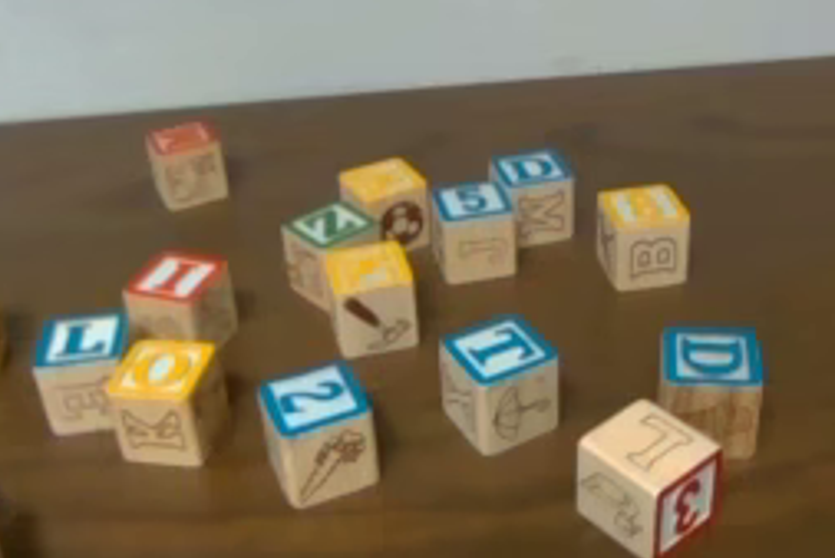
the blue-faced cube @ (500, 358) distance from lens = 13.8 inches
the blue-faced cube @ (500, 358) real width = 1.7 inches
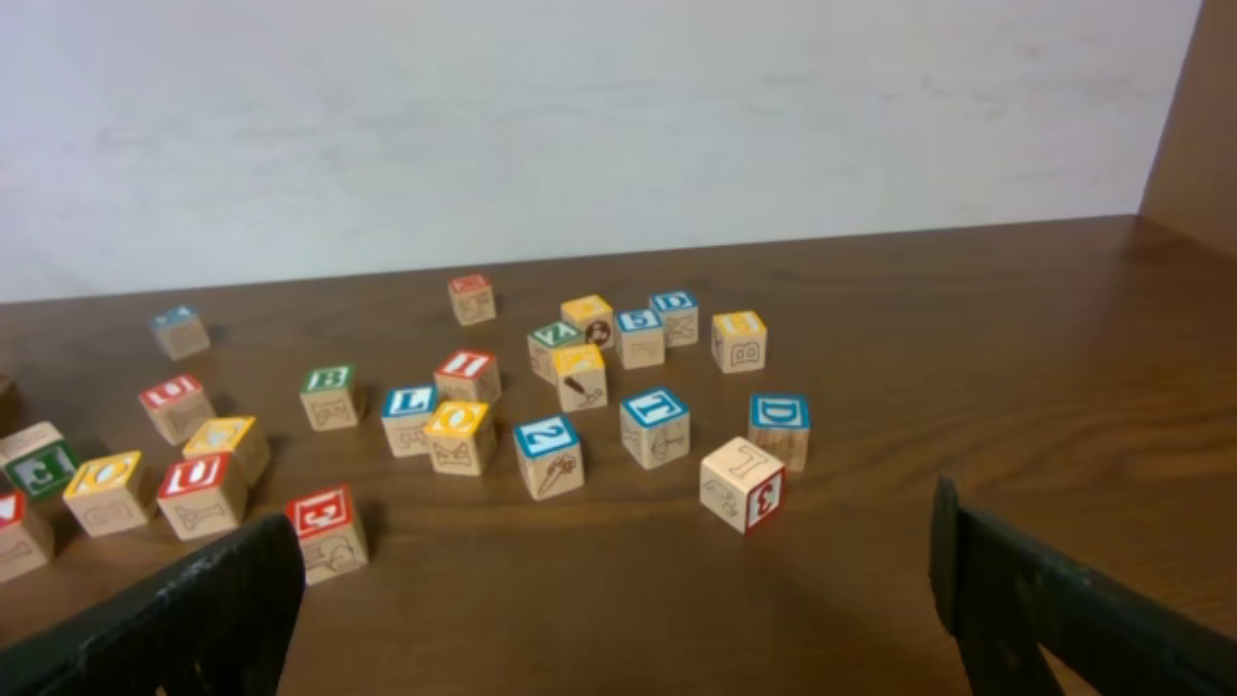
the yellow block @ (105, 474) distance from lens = 13.0 inches
